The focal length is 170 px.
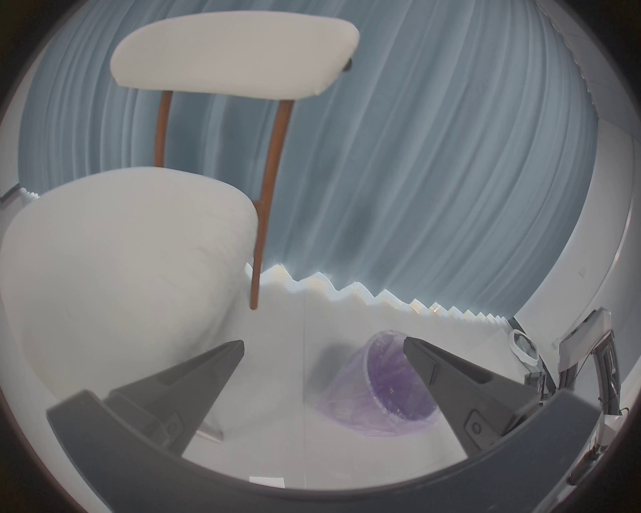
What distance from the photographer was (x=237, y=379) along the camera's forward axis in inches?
15.17

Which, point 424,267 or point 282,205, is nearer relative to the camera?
point 282,205

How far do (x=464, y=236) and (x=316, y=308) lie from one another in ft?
2.439

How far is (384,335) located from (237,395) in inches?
16.27

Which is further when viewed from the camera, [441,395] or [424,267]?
[424,267]

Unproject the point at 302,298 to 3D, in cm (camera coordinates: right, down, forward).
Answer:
(-7.5, 17.8, 72.5)

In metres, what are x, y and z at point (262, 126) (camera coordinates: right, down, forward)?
(-0.186, -0.418, 0.456)

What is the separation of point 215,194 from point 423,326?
105.6 centimetres

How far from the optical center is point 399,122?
0.447 meters

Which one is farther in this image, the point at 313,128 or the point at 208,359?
the point at 313,128

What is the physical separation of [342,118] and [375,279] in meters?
0.697

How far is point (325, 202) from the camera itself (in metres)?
0.550

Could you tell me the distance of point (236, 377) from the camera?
39.1 cm

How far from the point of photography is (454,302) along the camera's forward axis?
0.955 m

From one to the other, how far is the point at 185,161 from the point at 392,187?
2.385 ft

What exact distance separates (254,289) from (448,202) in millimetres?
866

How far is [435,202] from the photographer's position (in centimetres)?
59.2

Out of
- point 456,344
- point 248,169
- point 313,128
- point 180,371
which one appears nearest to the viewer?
point 180,371

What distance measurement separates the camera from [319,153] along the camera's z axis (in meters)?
0.521

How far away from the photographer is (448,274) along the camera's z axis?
831 millimetres

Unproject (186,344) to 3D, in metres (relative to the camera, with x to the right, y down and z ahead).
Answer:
(-0.078, 0.050, 0.078)

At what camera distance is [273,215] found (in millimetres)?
588

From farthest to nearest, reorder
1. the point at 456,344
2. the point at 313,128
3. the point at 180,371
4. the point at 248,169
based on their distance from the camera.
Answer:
the point at 456,344 → the point at 248,169 → the point at 313,128 → the point at 180,371
